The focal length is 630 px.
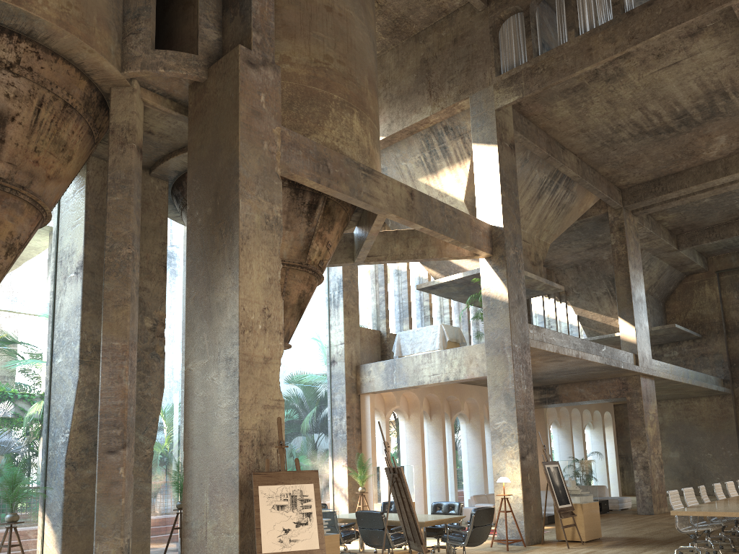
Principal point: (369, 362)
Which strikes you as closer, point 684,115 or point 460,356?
point 460,356

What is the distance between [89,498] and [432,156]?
10.7 meters

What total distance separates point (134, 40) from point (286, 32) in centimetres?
287

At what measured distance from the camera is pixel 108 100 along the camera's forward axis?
8206mm

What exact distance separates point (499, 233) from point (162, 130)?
674 cm

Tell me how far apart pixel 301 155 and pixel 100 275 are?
348cm

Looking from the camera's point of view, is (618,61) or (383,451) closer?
(618,61)

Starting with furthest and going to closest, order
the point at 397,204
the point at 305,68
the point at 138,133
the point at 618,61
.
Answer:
the point at 618,61 → the point at 397,204 → the point at 305,68 → the point at 138,133

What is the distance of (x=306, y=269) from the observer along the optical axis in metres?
10.6

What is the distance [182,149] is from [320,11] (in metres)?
3.17

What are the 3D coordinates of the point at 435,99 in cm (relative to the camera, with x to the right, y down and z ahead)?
(149, -595, 1431)

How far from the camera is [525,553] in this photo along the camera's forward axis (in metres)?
10.8

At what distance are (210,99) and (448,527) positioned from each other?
7241 mm

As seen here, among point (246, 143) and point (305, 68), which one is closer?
point (246, 143)

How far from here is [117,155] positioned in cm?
777

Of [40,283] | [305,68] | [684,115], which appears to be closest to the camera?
[305,68]

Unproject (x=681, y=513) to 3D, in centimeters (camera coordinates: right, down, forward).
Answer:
(457, 220, 928)

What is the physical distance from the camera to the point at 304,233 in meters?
10.4

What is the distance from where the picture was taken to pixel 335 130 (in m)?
9.94

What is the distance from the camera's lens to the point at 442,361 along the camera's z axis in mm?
13954

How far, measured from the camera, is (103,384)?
24.0 feet

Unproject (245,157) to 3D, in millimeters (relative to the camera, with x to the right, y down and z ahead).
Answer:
(-1415, -2346, 7250)

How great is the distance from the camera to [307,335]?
201 ft
